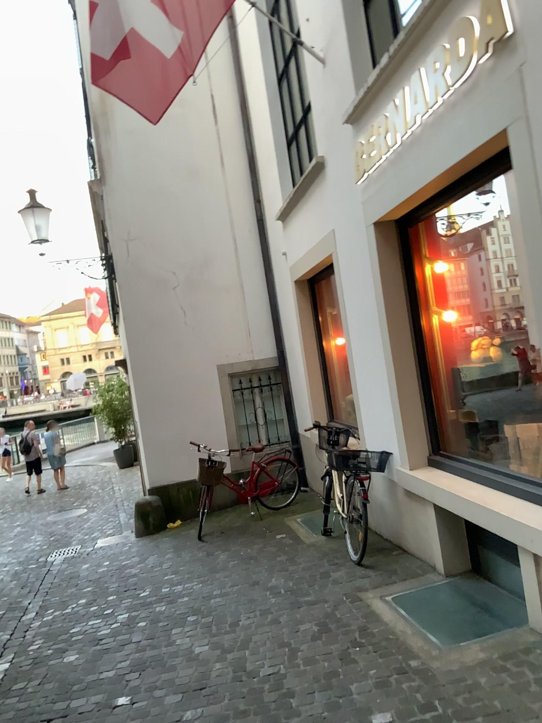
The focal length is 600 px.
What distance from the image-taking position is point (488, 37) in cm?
279

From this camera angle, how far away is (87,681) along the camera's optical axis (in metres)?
3.63

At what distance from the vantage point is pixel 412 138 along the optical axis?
3.68 metres

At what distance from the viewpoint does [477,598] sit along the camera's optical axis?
12.1 ft

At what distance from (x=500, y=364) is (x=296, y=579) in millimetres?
2261

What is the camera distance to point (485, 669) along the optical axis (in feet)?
9.34

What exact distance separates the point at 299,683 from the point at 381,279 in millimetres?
2858

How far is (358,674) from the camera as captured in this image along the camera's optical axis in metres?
3.02

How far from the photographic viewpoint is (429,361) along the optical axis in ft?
15.5

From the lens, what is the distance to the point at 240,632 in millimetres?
3848

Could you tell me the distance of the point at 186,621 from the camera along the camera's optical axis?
13.9 ft

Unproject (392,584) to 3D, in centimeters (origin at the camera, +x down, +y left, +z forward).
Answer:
(162, -86, 422)

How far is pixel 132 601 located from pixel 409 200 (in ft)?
12.4

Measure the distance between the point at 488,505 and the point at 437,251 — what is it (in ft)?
6.51

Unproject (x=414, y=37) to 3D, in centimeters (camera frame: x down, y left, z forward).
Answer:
(-184, -84, 350)

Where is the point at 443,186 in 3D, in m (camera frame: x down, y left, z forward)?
(-1.01, -1.05, 3.65)

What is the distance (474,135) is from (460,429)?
2399 mm
